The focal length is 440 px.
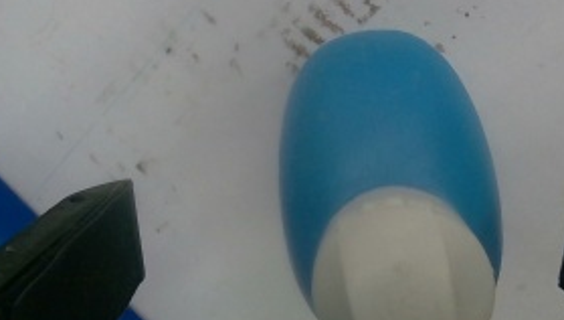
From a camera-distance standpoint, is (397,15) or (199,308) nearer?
(397,15)

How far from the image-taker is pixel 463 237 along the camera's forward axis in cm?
7.5

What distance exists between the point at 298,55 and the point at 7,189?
0.699 feet

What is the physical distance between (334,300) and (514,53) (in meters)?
0.217

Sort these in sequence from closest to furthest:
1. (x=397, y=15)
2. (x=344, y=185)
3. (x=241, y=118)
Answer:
(x=344, y=185), (x=397, y=15), (x=241, y=118)

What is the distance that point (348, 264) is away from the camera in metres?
0.074

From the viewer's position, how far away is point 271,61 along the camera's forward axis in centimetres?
26.0

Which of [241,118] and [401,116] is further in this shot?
[241,118]

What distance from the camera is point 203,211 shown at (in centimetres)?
28.6

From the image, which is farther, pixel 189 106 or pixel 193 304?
pixel 193 304

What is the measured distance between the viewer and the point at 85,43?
276mm

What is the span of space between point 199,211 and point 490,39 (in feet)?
0.664

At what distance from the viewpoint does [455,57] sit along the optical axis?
242mm

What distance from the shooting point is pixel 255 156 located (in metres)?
0.273

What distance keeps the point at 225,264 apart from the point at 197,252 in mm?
20

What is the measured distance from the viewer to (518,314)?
0.267 metres

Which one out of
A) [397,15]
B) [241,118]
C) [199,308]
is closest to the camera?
[397,15]

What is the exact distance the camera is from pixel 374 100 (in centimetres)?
9.6

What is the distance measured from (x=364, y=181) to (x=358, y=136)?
10 mm

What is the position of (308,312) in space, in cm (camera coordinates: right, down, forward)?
(1.8, 10.1, 28.9)

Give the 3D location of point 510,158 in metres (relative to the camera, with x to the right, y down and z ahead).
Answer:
(0.134, -0.001, 0.249)

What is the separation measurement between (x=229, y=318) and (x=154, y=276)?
58 mm

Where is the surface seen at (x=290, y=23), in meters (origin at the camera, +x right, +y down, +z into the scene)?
(0.005, -0.079, 0.254)
